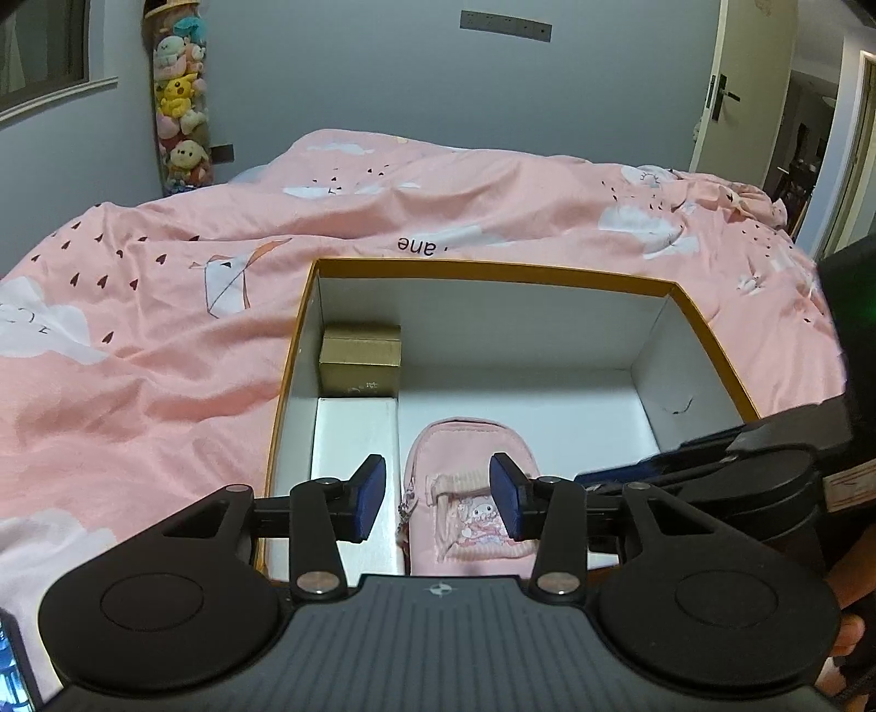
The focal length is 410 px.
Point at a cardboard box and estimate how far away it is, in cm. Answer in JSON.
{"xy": [360, 357], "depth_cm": 29.1}
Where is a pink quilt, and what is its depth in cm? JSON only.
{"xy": [147, 325], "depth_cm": 31.7}
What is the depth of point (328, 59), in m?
1.407
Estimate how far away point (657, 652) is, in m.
0.040
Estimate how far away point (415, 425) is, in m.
0.322
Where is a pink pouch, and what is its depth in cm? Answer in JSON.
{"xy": [454, 532], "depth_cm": 20.9}
